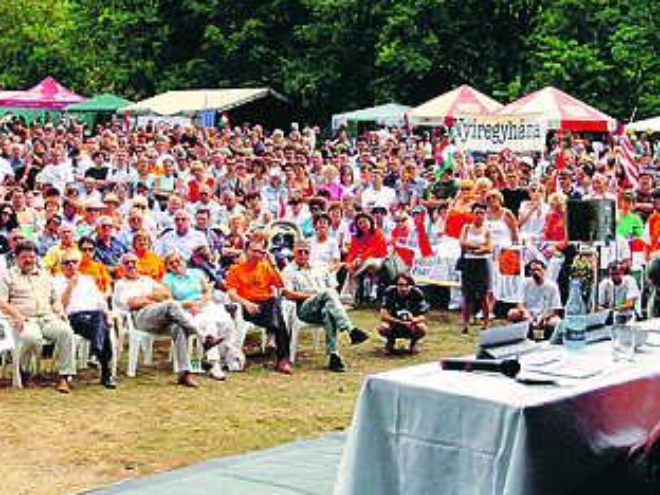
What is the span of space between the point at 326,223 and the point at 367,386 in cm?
738

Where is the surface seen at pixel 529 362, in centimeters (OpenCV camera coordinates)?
(66, 38, 366)

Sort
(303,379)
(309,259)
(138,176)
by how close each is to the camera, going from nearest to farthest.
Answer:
1. (303,379)
2. (309,259)
3. (138,176)

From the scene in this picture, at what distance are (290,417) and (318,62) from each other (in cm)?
3252

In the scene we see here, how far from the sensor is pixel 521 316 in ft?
31.2

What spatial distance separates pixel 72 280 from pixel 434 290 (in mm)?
4927

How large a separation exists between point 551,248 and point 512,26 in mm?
26612

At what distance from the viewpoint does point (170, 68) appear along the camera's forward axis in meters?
43.3

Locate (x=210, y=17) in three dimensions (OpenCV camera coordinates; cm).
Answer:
(-467, -897, 4244)

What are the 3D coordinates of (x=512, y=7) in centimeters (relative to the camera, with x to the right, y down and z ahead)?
(607, -799, 3671)

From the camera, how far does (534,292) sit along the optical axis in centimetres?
1024

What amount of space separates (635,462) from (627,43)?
31.5 meters

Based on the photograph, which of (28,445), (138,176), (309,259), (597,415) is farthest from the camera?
(138,176)

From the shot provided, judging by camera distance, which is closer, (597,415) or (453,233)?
(597,415)

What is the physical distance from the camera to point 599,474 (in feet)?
11.2

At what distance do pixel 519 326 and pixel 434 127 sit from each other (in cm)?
2924

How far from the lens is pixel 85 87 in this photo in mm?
48575

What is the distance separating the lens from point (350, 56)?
38.5 m

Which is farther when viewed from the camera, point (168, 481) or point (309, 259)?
point (309, 259)

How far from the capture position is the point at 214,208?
1316 cm

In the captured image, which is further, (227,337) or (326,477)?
(227,337)

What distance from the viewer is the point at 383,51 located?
35735 mm

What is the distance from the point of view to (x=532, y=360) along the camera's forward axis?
12.1 ft
